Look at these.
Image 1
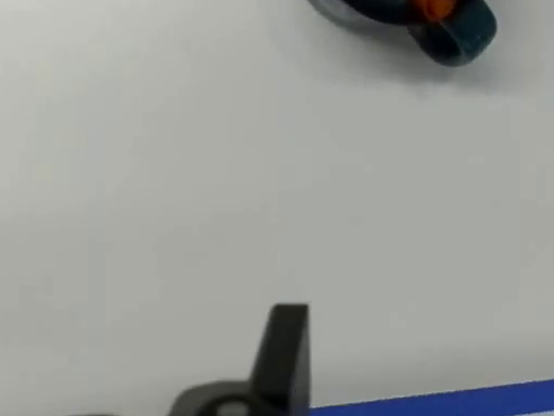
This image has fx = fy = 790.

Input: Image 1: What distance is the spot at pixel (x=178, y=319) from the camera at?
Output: 19.8 in
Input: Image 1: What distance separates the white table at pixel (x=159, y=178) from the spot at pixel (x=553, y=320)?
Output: 11.3 in
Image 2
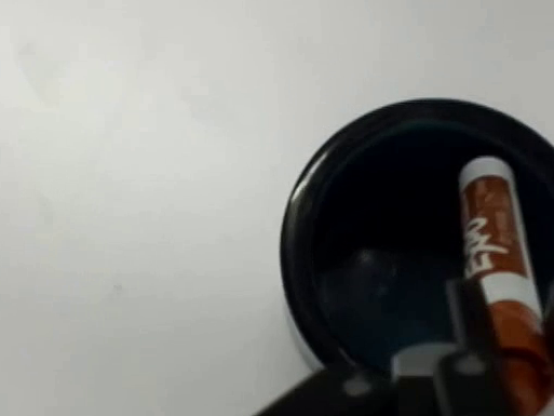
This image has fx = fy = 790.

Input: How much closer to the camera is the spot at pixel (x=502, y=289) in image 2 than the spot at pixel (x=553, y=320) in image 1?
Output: 14.4 in
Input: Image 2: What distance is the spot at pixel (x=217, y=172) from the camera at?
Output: 13.7 in
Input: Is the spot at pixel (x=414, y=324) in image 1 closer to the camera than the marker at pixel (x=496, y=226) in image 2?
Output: no
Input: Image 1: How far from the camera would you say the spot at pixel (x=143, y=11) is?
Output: 18.6 in
